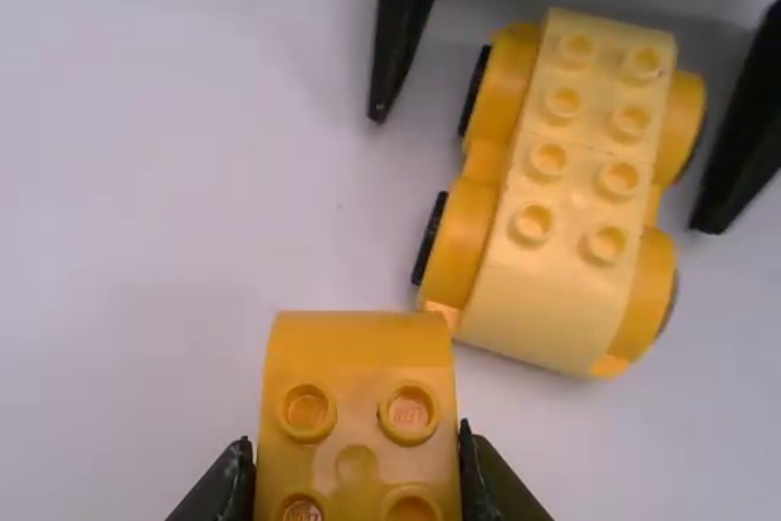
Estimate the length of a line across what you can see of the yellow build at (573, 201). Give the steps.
Real size ≈ 8.9 cm
Edges: (527, 360), (625, 25)
Size in pixels = √((625 − 527)² + (360 − 25)²) = 349 px
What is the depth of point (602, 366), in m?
0.141
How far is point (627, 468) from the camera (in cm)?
15.3
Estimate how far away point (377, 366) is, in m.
0.099
